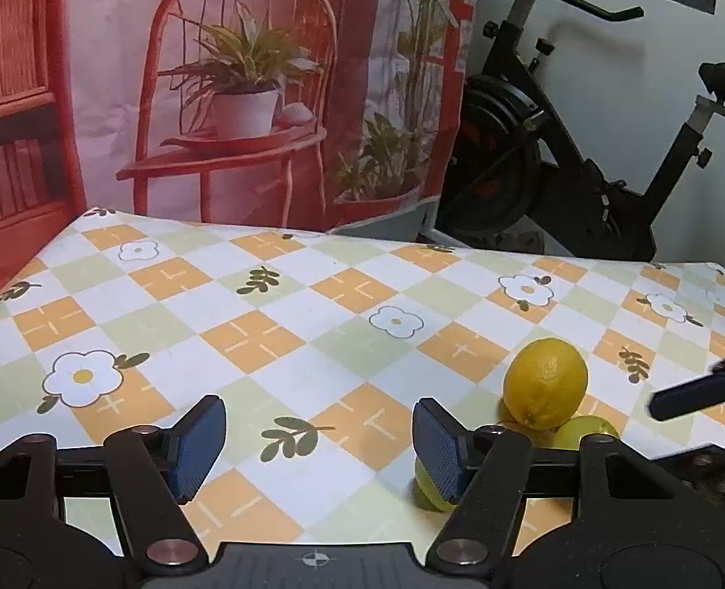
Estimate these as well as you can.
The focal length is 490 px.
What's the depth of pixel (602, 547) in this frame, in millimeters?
56 mm

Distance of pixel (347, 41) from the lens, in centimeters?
89.9 cm

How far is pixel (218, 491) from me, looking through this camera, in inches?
9.3 in

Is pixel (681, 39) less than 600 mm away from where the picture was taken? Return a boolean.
false

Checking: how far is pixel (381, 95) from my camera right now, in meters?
1.050 m

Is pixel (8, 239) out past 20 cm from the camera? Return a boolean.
true

